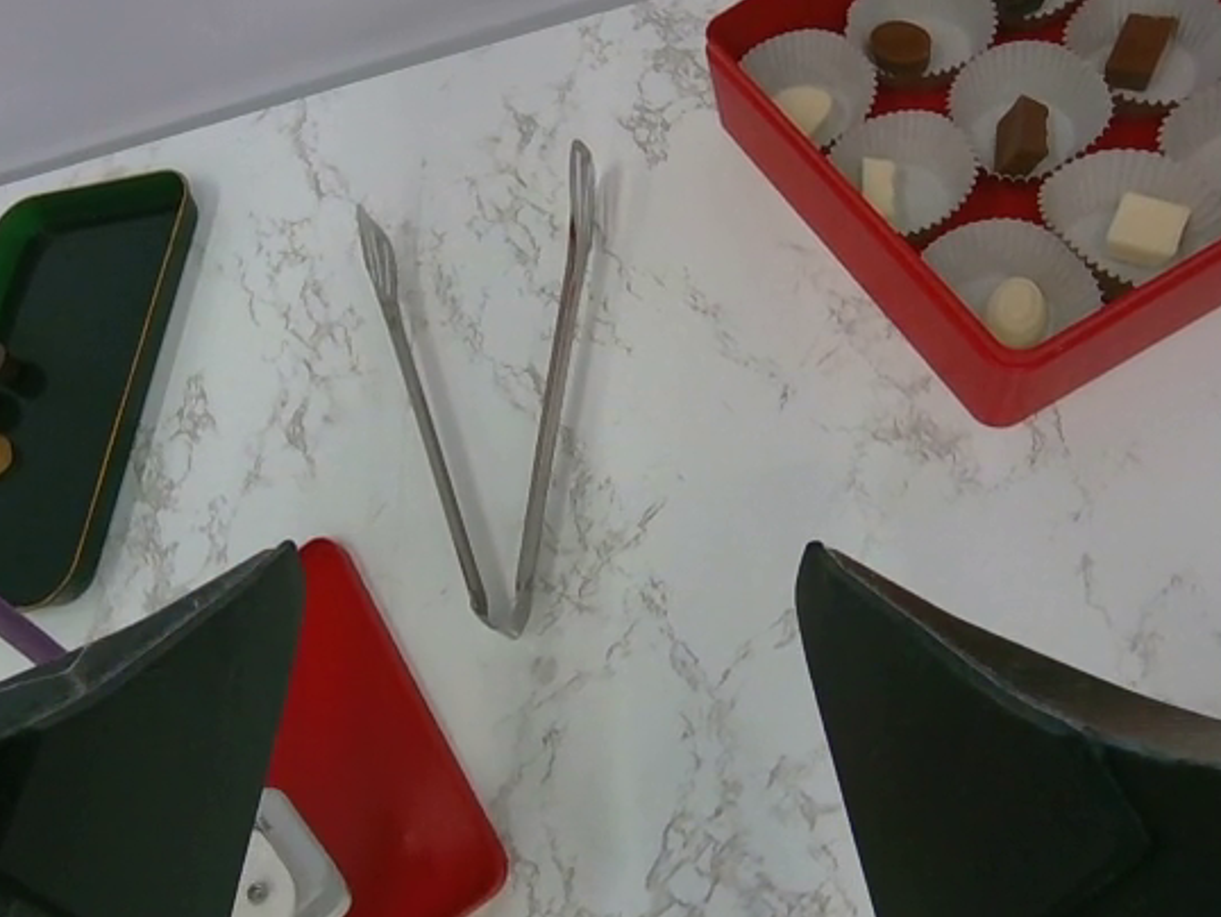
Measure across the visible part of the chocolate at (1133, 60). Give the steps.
True span ≈ 3.8 cm
Opposite edges: (1120, 87), (1155, 16)
Apparent span = sqrt((1155 - 1120)^2 + (87 - 16)^2) = 79 px
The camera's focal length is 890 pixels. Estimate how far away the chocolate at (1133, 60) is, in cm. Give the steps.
Depth = focal length * true span / apparent span = 890 * 3.8 / 79 = 42.8 cm
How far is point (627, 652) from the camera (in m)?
0.404
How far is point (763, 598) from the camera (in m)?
0.394
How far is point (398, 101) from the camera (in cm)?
60.5
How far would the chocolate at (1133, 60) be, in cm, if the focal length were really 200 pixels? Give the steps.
Depth = focal length * true span / apparent span = 200 * 3.8 / 79 = 9.6 cm
